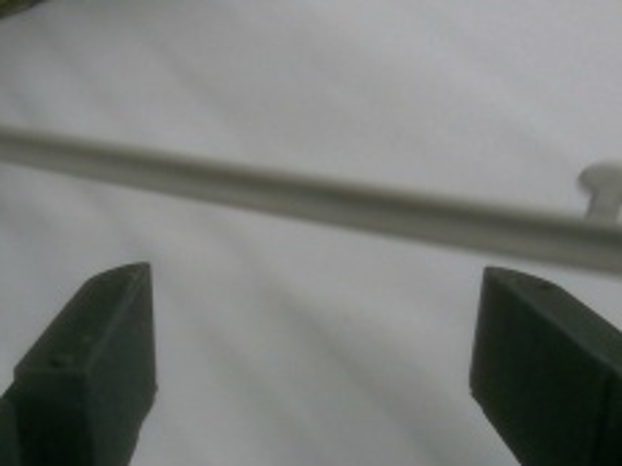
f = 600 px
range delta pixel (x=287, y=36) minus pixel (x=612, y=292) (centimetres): 7.5
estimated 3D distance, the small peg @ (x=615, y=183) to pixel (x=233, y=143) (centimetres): 18.1
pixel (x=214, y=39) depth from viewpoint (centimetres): 32.9
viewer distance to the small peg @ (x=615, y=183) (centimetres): 29.2
